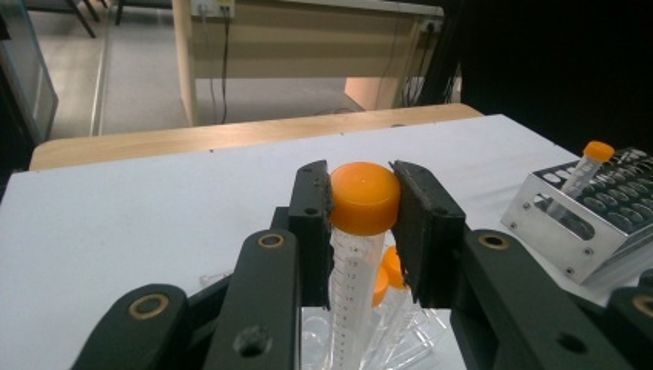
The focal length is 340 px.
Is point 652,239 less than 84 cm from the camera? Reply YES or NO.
YES
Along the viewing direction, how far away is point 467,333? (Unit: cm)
7.0 cm
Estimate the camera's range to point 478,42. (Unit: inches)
57.8 in
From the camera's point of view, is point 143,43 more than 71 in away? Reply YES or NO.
YES
